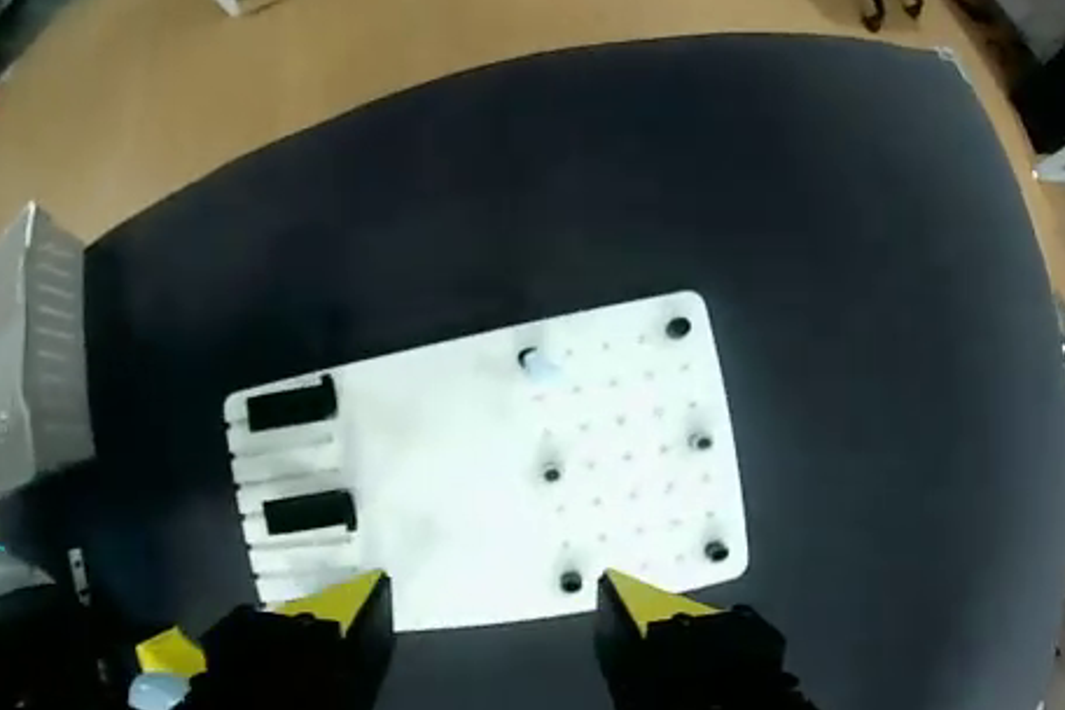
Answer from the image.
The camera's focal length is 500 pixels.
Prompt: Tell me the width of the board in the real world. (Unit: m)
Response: roughly 0.160 m

